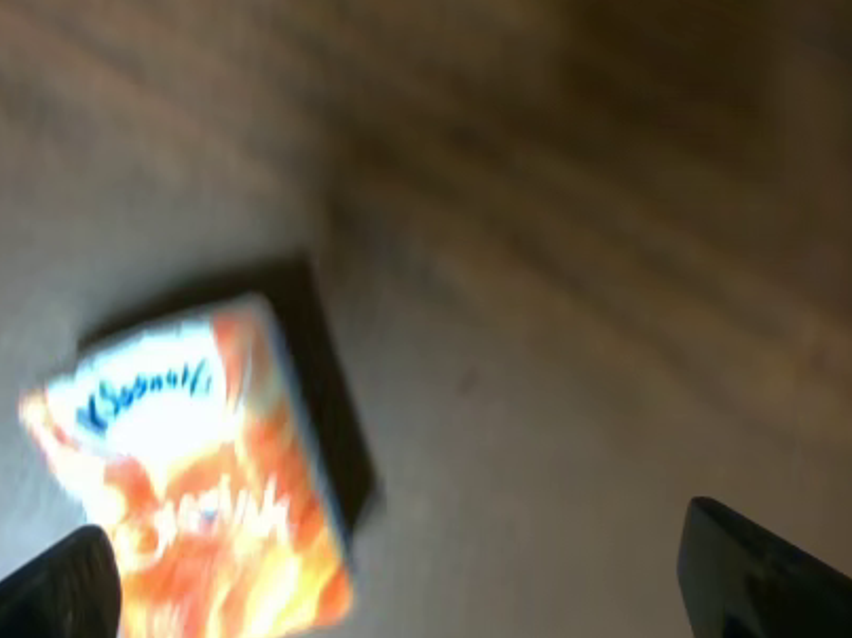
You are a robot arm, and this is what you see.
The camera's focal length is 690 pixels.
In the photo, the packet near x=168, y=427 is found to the left of the gripper.
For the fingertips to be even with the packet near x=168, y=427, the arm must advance 0.049 m.
